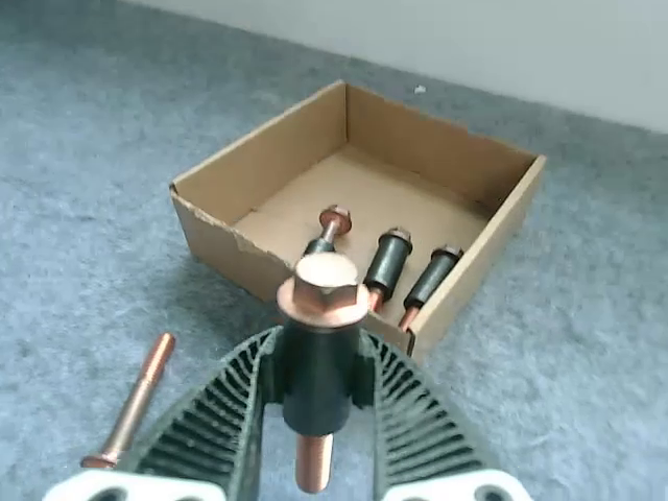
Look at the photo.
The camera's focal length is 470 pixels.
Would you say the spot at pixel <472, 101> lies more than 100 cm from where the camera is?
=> No
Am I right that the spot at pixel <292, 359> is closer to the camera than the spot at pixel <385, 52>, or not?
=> Yes
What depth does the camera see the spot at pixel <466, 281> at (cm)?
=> About 22.8 cm
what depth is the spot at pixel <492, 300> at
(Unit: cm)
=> About 26.5 cm
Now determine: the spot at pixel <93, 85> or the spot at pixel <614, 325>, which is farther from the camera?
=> The spot at pixel <93, 85>
